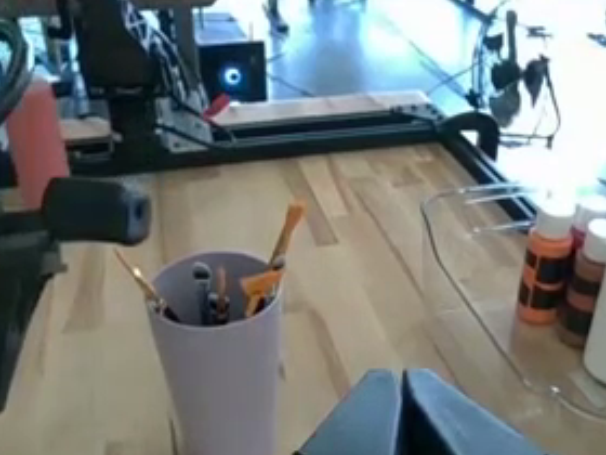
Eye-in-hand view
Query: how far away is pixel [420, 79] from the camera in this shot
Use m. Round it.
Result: The camera is 3.36 m from pixel [420, 79].
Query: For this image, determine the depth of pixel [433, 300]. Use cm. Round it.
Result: Depth: 60 cm.
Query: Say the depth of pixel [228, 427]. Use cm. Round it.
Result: I'd say 41 cm.
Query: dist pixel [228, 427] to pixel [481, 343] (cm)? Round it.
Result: It comes to 23 cm.
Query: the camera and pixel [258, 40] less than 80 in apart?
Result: Nope
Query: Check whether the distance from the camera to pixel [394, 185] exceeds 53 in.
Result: Nope
